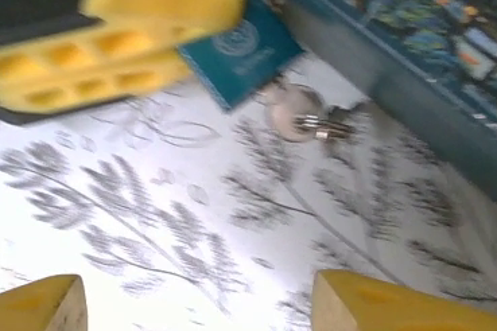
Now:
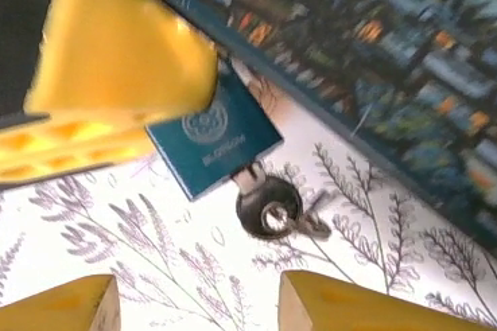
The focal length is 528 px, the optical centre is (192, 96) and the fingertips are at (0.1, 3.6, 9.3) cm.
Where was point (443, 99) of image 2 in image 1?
out of view
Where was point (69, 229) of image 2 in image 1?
[38, 194]
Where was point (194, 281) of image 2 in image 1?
[172, 241]
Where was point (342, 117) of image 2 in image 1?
[353, 12]
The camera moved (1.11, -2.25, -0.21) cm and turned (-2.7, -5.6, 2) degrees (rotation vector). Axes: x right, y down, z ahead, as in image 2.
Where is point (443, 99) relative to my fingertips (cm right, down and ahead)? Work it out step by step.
Same point in image 1: out of view, so can't triangulate
Depth by eye ≈ 8.4 cm
Right of the camera = (x - centre x) × depth / focal length = (443 - 192) × 8.4 / 528 = 4.0 cm
Down from the camera = (y - centre y) × depth / focal length = (99 - 96) × 8.4 / 528 = 0.0 cm
Offset = (right, down, depth) - fingertips = (4.0, 0.0, 8.4) - (0.1, 3.6, 9.3) = (3.9, -3.6, -0.9) cm
Between the fingers? no
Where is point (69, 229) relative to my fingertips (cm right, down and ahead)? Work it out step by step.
Same point in image 1: (38, 194)
Lens distortion: small
With the camera's turn undone = (38, 194) rotated by (2.7, 5.6, -2) degrees = (97, 171)
Parallax in y = 171 - 229 = -58 px
Pixels from centre = 171 - 96 = 75 px
Depth = (focal length × move down - pixels from centre × move ahead) / parallax = (528 × (-2.25) - 75 × (-0.21)) / (-58) = (-1188 - (-15.75)) / (-58) = -1172.25 / (-58) = 20.2 cm
Right of the camera = (x - centre x) × depth / focal length = (69 - 192) × 20.2 / 528 = -4.7 cm
Down from the camera = (y - centre y) × depth / focal length = (229 - 96) × 20.2 / 528 = 5.1 cm
Offset = (right, down, depth) - fingertips = (-4.7, 5.1, 20.2) - (0.1, 3.6, 9.3) = (-4.8, 1.5, 10.9) cm
Between the fingers? no
